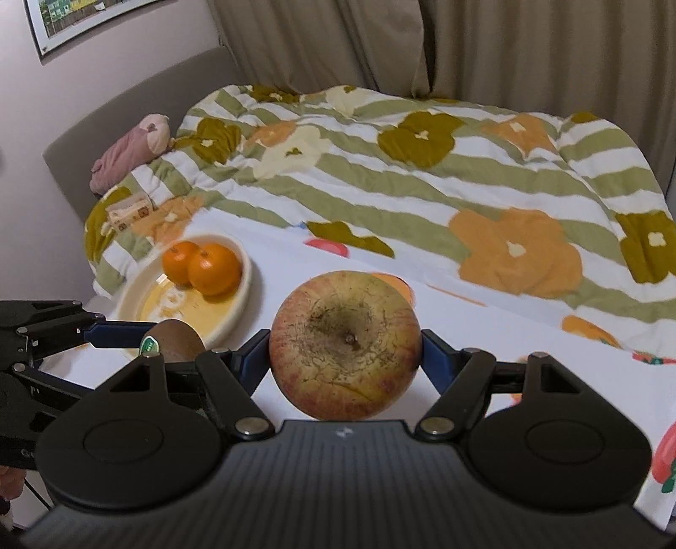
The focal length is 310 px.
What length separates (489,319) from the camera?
273mm

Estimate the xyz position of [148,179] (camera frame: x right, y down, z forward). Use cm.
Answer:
(-68.9, -28.6, 94.4)

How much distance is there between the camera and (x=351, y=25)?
1031mm

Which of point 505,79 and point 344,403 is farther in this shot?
point 505,79

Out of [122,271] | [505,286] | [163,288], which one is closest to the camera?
[163,288]

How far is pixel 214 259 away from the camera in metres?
0.33

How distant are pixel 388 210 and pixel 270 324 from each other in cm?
44.8

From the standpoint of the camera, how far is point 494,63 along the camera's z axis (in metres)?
0.88

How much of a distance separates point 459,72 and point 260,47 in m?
1.00

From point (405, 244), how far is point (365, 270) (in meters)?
0.28

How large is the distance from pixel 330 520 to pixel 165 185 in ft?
3.73

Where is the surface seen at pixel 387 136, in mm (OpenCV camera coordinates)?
(134, -369, 888)

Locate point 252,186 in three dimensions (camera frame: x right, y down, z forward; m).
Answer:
(-0.267, -0.216, 0.892)

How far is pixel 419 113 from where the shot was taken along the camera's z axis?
894 millimetres

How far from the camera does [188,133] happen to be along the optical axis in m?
1.14

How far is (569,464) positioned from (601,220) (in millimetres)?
683

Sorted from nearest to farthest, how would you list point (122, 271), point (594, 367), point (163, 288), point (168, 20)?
point (594, 367), point (163, 288), point (122, 271), point (168, 20)

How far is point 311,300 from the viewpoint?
125 mm

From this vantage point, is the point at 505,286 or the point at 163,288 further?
the point at 505,286

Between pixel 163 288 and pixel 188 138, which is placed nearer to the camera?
pixel 163 288

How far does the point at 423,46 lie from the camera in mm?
859

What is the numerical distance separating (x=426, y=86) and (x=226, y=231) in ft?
3.10

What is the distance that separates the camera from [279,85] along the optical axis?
4.780 ft
